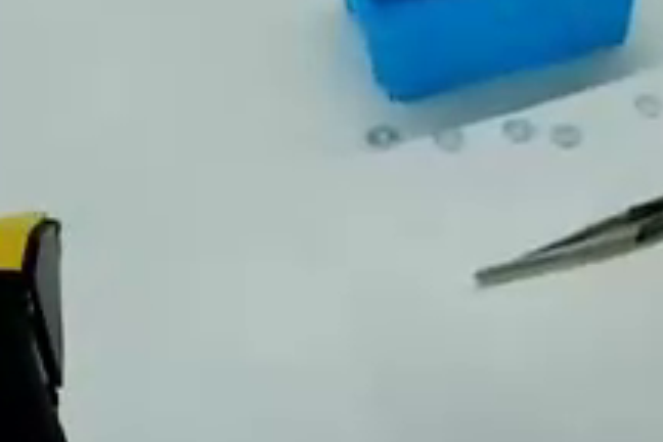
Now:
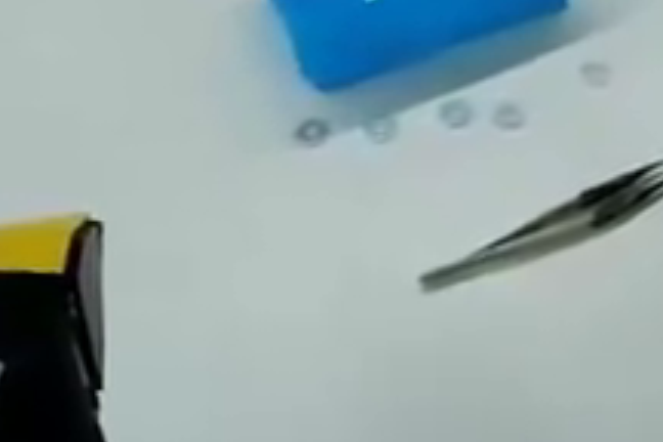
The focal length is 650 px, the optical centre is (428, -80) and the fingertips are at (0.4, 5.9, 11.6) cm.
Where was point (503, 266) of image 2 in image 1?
[552, 270]
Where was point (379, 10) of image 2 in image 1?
[453, 31]
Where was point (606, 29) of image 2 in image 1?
[661, 64]
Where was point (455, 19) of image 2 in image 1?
[523, 45]
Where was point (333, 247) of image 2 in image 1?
[391, 244]
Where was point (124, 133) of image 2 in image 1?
[190, 127]
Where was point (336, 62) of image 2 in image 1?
[410, 76]
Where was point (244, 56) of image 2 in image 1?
[312, 65]
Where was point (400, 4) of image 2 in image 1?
[473, 27]
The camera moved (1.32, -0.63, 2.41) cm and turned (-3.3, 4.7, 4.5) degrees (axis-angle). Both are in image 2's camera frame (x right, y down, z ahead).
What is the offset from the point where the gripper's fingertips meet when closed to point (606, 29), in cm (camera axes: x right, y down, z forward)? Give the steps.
Match in image 1: (661, 64)
Lens distortion: too large to triangulate
Estimated depth ≈ 35.1 cm
Right of the camera ≈ 9.9 cm
Down from the camera ≈ 6.1 cm
From the fingertips = (right, down, depth) − fingertips = (9.9, 6.1, 35.1) − (0.4, 5.9, 11.6) = (9.5, 0.2, 23.5) cm
Between the fingers? no
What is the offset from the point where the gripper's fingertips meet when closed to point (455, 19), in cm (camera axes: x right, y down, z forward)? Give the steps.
Match in image 1: (523, 45)
Lens distortion: too large to triangulate
Estimated depth ≈ 33.5 cm
Right of the camera = (x − centre x) × depth ÷ focal length = (455 − 428) × 33.5 ÷ 650 = 1.4 cm
Down from the camera = (y − centre y) × depth ÷ focal length = (19 − (-80)) × 33.5 ÷ 650 = 5.1 cm
From the fingertips = (right, down, depth) − fingertips = (1.4, 5.1, 33.5) − (0.4, 5.9, 11.6) = (1.0, -0.8, 21.9) cm
Between the fingers? no
